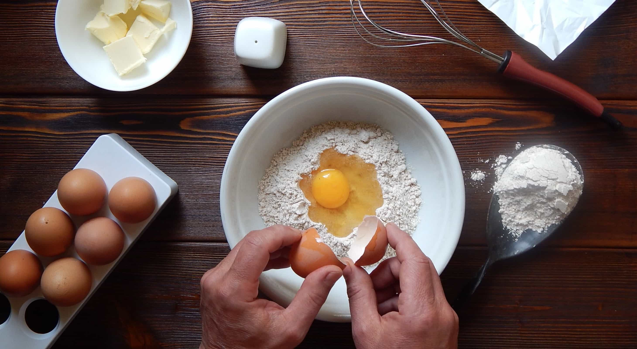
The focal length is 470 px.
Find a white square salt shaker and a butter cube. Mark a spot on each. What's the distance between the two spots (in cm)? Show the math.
White square salt shaker: at (260, 42), depth ~ 43.5 cm
Butter cube: at (125, 55), depth ~ 44.6 cm
Difference across the image ~ 12.9 cm
Depth difference = 44.6 - 43.5 = 1.1 cm
Straight-line distance = sqrt(difference across the image**2 + depth difference**2) = sqrt(12.9**2 + 1.1**2) = 12.9 cm
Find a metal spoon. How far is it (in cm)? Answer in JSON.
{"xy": [506, 239], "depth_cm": 44.8}
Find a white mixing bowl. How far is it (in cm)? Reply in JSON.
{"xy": [345, 107], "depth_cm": 44.1}
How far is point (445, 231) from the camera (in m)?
0.408
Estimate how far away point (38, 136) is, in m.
0.478
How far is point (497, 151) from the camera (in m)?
0.462
